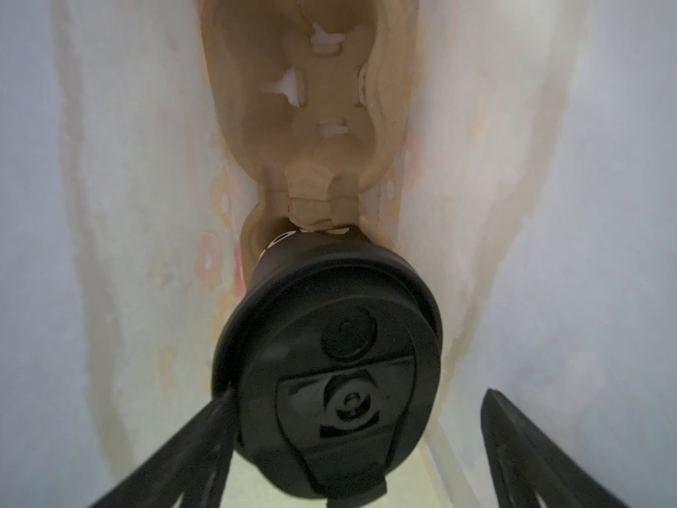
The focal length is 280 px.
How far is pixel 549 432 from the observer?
20.0cm

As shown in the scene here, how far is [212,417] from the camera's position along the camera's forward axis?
0.273 feet

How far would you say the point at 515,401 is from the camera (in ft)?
0.692

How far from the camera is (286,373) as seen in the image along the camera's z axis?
99 mm

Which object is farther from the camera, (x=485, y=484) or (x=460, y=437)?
(x=485, y=484)

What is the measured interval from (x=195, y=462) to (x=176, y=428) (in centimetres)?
20.2

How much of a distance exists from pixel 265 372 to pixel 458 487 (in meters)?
0.319

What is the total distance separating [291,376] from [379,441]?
0.050 metres

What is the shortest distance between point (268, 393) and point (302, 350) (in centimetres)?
1.7

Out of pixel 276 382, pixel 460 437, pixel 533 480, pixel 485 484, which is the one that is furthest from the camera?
pixel 485 484

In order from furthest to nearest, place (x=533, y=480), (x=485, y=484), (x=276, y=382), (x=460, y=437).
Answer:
(x=485, y=484) > (x=460, y=437) > (x=276, y=382) > (x=533, y=480)

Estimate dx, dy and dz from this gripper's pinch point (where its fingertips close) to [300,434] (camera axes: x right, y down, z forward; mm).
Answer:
(-20, 15, 13)

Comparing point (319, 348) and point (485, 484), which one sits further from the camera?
point (485, 484)

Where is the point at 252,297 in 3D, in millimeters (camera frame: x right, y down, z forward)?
(-29, 14, 102)

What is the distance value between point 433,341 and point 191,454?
0.082 m

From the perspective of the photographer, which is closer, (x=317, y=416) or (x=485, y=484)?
(x=317, y=416)

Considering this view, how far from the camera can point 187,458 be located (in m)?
0.072

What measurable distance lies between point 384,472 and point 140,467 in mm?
95

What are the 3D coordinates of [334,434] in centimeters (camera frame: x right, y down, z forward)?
(-0.1, 6.6, 11.3)

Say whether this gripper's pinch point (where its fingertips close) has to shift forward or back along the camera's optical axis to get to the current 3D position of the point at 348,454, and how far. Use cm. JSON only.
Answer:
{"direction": "forward", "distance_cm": 2.1}

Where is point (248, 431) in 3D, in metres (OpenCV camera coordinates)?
(-0.030, 0.056, 0.101)

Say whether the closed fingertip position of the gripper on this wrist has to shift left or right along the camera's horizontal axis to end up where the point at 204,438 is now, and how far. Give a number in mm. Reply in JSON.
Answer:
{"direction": "left", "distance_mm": 41}

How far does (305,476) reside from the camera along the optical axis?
0.113 metres

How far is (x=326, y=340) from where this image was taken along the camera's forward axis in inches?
3.95

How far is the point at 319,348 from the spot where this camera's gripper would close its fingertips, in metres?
0.022

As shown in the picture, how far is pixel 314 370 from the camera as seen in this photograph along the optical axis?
0.334ft

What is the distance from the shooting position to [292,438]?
10.8cm
